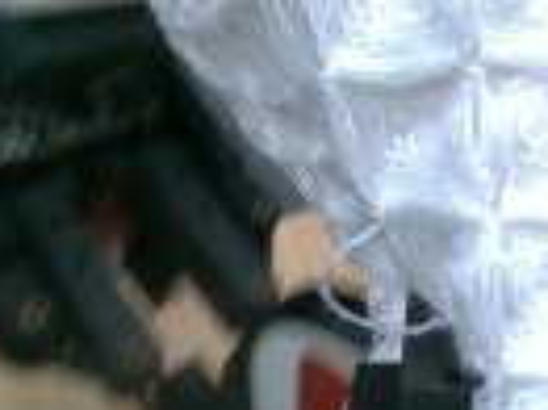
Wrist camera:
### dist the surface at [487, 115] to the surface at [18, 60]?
14cm

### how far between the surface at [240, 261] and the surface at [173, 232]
2cm

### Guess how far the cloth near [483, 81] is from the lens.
7cm

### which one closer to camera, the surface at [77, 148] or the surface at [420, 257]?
The surface at [420, 257]

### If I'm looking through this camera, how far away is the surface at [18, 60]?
20cm

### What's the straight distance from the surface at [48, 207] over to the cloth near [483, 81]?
16cm

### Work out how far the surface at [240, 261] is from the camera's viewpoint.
23cm

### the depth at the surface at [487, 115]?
7cm

